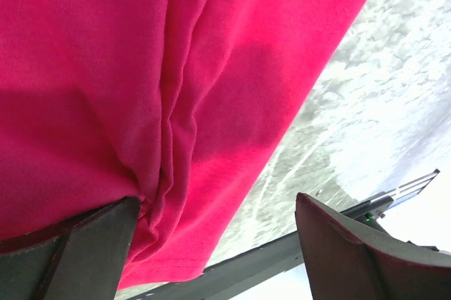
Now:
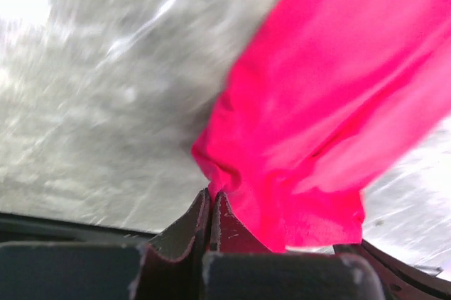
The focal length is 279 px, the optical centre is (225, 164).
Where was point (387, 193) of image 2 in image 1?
[302, 172]
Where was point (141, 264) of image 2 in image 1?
on the gripper
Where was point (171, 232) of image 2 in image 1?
on the gripper
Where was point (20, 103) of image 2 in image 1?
out of view
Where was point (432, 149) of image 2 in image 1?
[337, 108]
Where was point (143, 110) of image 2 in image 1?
out of view
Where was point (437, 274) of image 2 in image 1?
[435, 176]
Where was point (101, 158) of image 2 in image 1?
out of view
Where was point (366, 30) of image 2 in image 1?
out of view
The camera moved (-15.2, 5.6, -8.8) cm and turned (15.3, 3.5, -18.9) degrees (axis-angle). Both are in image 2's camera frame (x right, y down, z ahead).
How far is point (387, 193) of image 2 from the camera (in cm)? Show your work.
Match in image 1: (302, 172)
Lens distortion: small
Without the rotation = (302, 172) rotated by (-15.3, -3.5, 18.9) degrees = (268, 270)
Shift in x = 268 - 387 = -119 px
Pixels from centre = 268 - 225 = 43 px
Depth = (focal length * move right - pixels from centre * move ahead) / shift = (279 * (-15.2) - 43 * (-8.8)) / (-119) = (-4240.8 - (-378.4)) / (-119) = -3862.4 / (-119) = 32.5 cm
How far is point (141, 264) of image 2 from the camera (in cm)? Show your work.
Match in image 1: it moves with the camera, so can't triangulate
Depth by eye ≈ 3.8 cm
